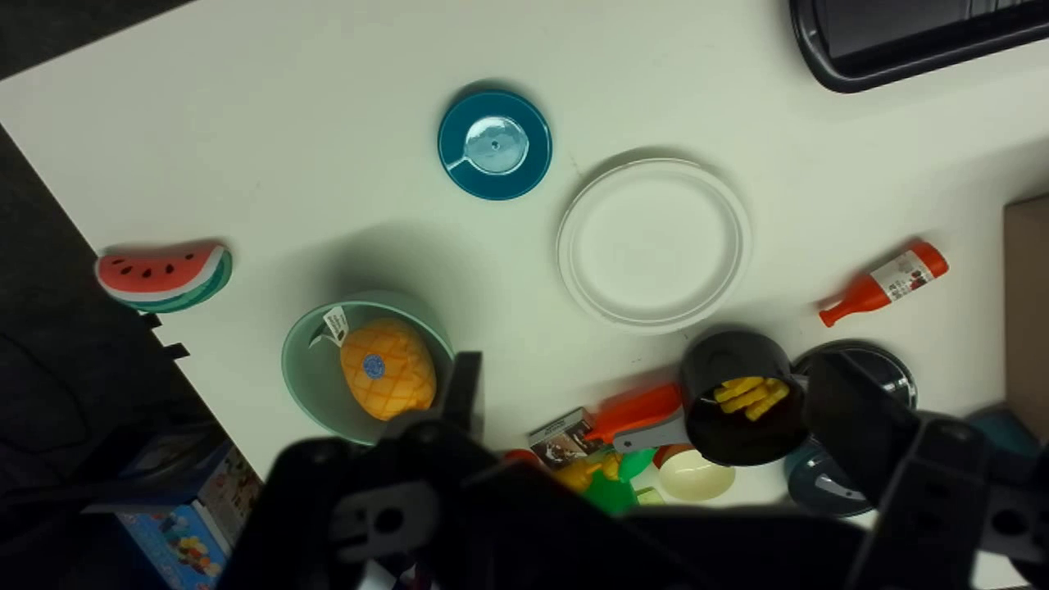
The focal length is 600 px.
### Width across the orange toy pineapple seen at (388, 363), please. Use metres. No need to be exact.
I'd estimate 0.08 metres.

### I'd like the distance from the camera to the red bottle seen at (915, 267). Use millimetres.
It's roughly 524 millimetres from the lens.

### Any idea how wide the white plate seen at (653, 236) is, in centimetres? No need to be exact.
17 centimetres

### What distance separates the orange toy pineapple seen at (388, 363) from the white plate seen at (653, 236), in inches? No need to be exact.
I get 11 inches.

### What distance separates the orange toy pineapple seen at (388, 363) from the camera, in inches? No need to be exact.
Approximately 22 inches.

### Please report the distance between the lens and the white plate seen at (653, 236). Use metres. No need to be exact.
It's about 0.55 metres away.

